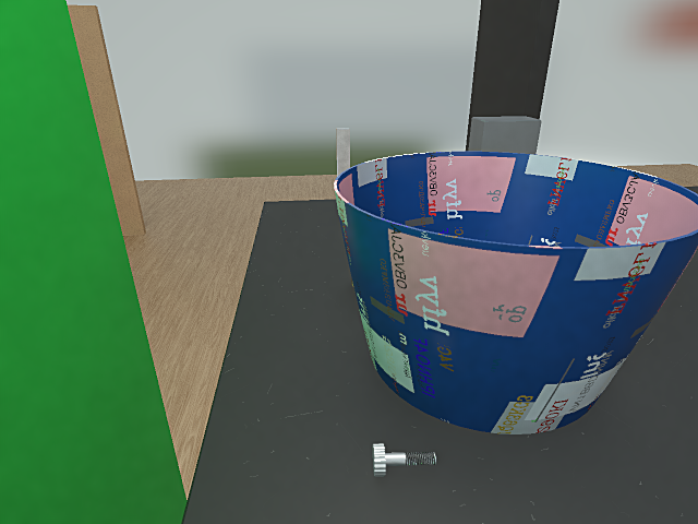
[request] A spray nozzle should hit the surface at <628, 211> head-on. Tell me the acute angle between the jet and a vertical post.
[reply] ~80 deg
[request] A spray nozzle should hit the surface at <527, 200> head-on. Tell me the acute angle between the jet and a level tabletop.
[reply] ~10 deg
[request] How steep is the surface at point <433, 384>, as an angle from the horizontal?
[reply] ~78 deg
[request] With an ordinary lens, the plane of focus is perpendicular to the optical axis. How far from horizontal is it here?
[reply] ~65 deg
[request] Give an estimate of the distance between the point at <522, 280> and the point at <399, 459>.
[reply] ~5.4 in
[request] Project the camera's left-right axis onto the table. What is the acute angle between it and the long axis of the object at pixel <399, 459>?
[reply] ~1 deg
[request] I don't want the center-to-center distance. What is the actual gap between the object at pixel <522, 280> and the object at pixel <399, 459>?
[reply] ~1.5 in
